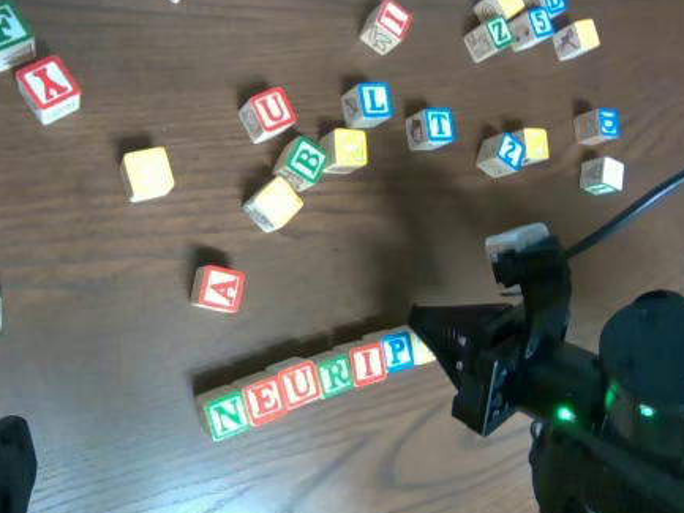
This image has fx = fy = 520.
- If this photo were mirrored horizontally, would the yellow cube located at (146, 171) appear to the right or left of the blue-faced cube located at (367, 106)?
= right
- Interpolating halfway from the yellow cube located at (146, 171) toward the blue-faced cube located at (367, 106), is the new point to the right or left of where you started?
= right
